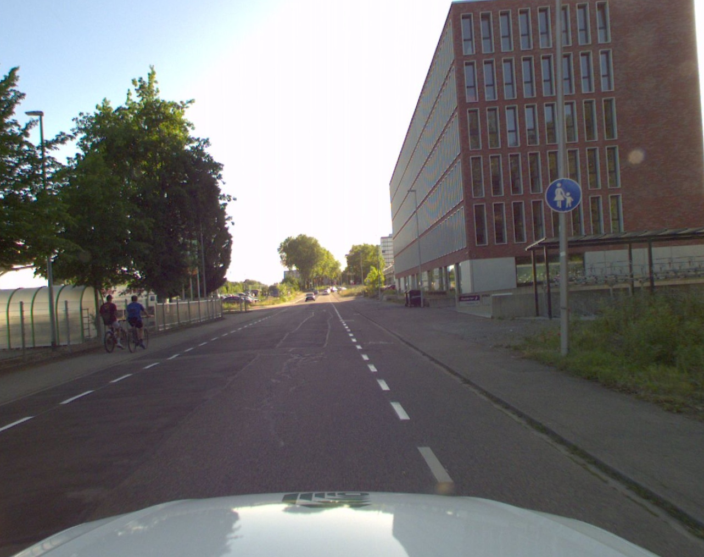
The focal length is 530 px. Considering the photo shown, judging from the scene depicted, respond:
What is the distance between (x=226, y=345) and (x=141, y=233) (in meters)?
7.64

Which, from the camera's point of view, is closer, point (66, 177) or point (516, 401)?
point (516, 401)

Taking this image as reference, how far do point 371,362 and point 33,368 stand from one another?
9025 millimetres

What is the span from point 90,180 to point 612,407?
58.7ft

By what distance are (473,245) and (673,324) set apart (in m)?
27.9

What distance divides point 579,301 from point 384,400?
19.2 metres

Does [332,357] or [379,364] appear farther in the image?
[332,357]

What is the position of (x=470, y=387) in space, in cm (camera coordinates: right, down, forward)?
(184, 171, 853)

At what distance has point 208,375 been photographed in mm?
9938

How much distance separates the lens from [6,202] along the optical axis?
44.5ft

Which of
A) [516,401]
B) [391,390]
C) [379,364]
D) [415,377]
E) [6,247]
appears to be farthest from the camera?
[6,247]

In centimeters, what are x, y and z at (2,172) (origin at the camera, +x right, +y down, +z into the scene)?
(-844, -251, 1232)

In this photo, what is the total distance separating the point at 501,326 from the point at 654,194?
26.1 metres

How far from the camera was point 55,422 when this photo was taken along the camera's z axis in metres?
6.76

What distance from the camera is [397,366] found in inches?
424

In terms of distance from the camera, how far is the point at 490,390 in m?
8.20

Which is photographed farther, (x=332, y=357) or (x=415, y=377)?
(x=332, y=357)

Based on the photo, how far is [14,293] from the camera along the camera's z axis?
20.9 metres

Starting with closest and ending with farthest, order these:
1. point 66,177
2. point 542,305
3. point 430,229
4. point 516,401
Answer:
point 516,401, point 66,177, point 542,305, point 430,229

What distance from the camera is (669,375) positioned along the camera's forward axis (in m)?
7.90

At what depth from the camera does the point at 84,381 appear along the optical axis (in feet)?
35.2

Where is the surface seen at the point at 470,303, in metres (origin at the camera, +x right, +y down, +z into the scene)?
(6.88, 1.51, 31.98)

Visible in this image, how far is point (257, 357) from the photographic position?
12803 millimetres
